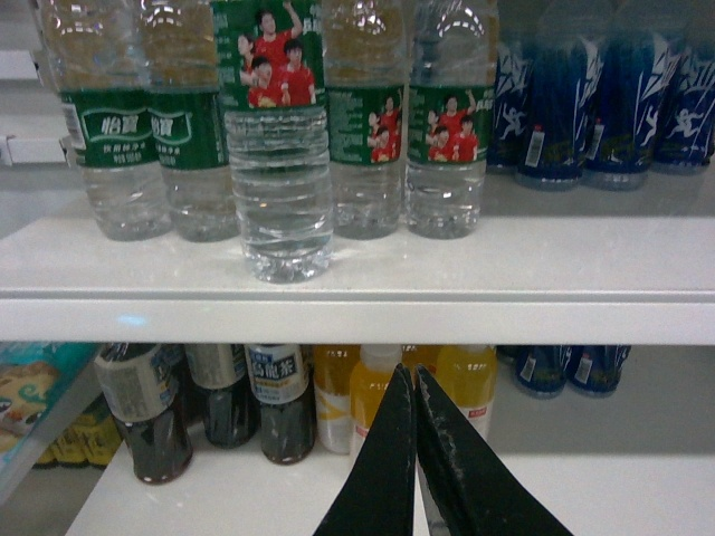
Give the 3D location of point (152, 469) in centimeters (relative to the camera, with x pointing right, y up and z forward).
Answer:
(-23.4, -20.9, 48.6)

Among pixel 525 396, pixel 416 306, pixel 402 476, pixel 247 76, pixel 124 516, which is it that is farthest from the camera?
pixel 525 396

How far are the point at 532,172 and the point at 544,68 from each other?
10.2cm

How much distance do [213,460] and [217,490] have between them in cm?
4.0

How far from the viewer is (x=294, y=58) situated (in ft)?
0.750

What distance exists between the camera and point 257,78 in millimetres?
229

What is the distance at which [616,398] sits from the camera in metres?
0.604

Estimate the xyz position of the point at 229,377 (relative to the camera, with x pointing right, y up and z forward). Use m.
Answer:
(-0.153, -0.111, 0.498)

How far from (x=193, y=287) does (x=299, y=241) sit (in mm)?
74

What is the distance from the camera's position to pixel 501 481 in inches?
2.52

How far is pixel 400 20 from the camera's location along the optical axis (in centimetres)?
29.6

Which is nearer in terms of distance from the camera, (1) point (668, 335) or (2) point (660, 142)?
(1) point (668, 335)

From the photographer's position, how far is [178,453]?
500 mm

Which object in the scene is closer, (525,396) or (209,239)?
(209,239)

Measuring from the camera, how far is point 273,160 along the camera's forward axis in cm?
25.7

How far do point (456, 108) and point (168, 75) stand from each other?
7.70 inches

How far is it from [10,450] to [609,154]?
2.201ft

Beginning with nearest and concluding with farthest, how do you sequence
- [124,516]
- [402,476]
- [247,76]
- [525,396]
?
[402,476], [247,76], [124,516], [525,396]

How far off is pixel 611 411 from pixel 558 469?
136mm

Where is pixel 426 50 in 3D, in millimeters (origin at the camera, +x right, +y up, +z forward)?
(41, 156, 301)

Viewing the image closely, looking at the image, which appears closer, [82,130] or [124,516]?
[82,130]

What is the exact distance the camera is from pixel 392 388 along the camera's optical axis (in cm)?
8.9

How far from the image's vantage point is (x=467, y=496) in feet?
0.203
